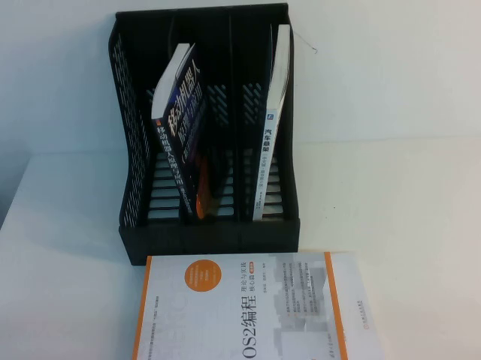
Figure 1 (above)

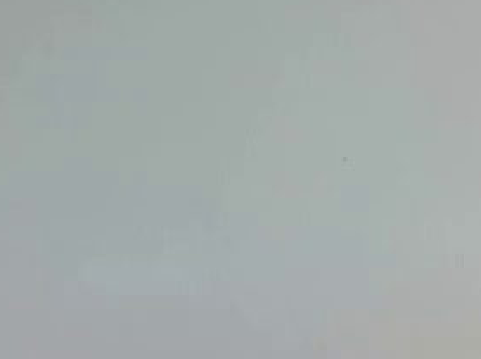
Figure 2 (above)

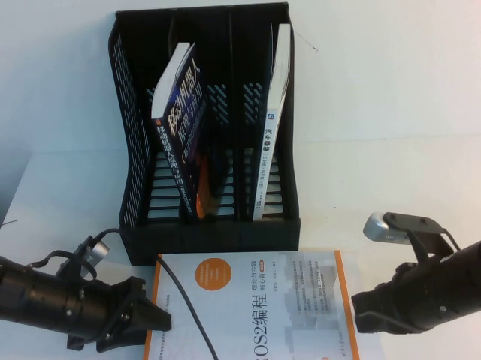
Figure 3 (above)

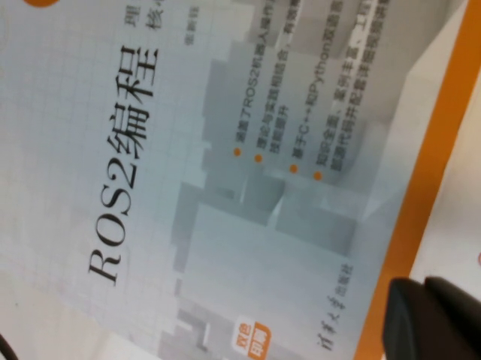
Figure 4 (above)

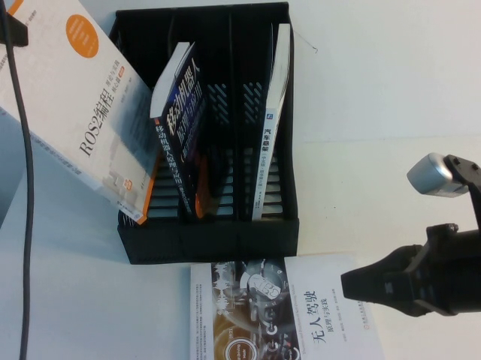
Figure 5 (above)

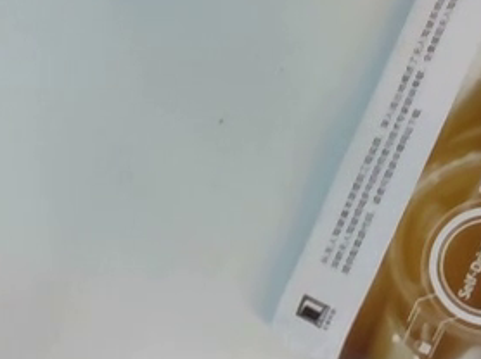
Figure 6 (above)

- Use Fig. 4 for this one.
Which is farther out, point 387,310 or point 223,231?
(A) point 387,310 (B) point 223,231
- B
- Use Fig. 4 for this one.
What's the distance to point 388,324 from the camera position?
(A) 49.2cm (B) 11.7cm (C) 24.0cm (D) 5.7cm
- B
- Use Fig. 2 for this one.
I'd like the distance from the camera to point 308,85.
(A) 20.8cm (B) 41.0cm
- B
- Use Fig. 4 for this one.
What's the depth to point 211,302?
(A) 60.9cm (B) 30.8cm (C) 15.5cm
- C
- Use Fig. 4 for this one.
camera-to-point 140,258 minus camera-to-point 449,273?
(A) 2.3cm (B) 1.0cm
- A
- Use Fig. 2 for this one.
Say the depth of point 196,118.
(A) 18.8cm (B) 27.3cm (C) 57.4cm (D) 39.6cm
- D
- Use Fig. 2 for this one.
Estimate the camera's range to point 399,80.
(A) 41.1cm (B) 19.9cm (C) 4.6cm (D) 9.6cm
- A
